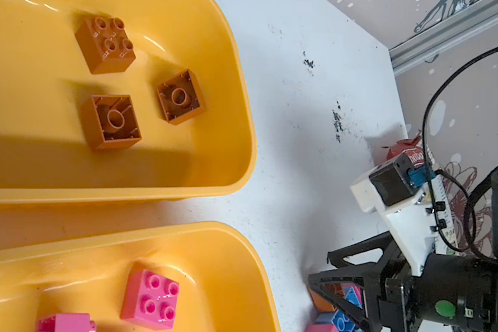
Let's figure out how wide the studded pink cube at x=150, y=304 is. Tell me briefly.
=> Maybe 3.6 cm.
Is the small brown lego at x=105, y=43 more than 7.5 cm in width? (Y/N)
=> N
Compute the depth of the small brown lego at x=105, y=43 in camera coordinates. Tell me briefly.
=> Estimated at 27.0 cm.
